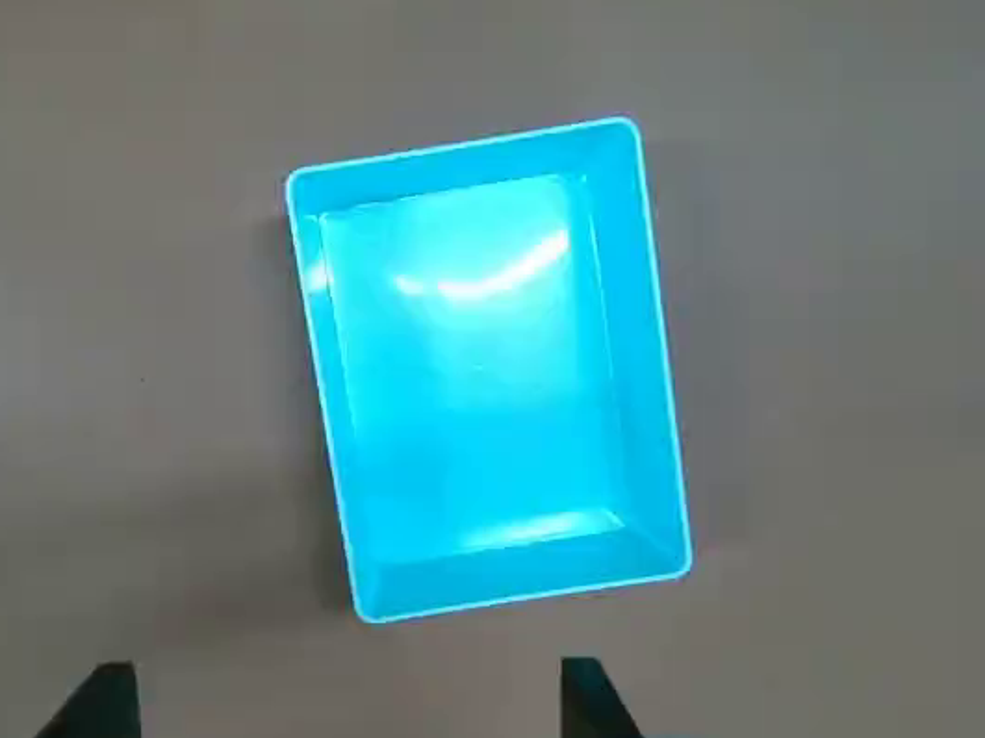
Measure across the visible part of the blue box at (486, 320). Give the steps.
Physical span ≈ 32.7 cm
Opposite edges: (460, 145), (528, 598)
Apparent span = √((528 - 460)² + (598 - 145)²) = 458 px
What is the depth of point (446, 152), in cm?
49.4
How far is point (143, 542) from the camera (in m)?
0.613
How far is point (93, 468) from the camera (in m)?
0.608
